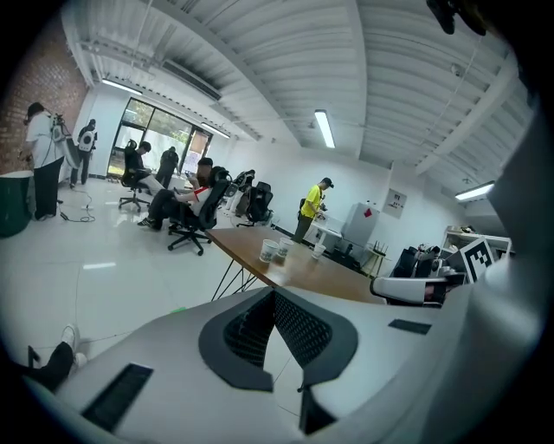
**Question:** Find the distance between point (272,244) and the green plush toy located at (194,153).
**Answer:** Green plush toy not found.

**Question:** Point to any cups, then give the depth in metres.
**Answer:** (269,251), 0.58m

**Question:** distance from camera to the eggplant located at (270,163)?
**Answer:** No eggplant in view.

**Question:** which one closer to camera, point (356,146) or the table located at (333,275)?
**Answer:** The table located at (333,275).

